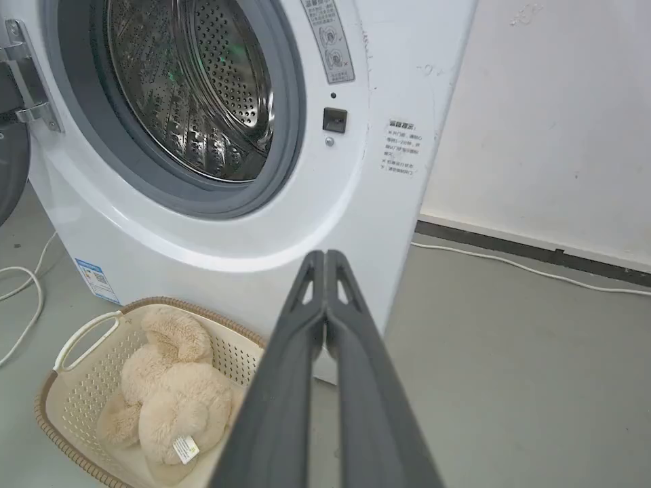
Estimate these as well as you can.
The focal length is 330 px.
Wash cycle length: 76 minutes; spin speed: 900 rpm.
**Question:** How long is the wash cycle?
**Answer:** 76 minutes

**Question:** Can you tell if the perforated basket at (81, 399) is more than 30 centimeters away from the camera? Return a boolean.
**Answer:** True

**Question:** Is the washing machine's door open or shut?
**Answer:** The door is swung open.

**Question:** i need the depth for the washing machine at (265, 224)
Report lengths in centimeters.
**Answer:** About 42.9 centimeters

**Question:** What is the distance between the camera and the cream-beige plush laundry at (173, 399), in centimeters?
**Answer:** About 45.0 centimeters

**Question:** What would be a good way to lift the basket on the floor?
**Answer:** By its handle openings

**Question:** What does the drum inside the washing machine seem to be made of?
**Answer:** It seems to be made of shiny perforated metal.

